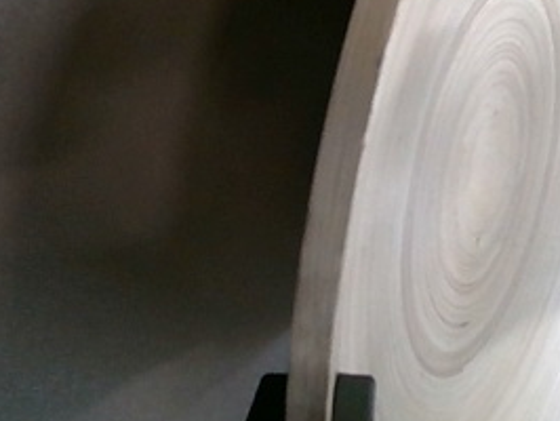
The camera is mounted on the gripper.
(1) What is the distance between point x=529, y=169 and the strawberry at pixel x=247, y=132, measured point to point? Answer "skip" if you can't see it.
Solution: skip
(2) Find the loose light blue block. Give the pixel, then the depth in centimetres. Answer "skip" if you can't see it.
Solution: skip
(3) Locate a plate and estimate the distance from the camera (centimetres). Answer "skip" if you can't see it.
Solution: x=529, y=116, 27.6 cm
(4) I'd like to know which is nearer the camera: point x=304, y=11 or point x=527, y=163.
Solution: point x=304, y=11
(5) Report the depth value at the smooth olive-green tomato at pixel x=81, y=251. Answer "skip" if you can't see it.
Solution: skip
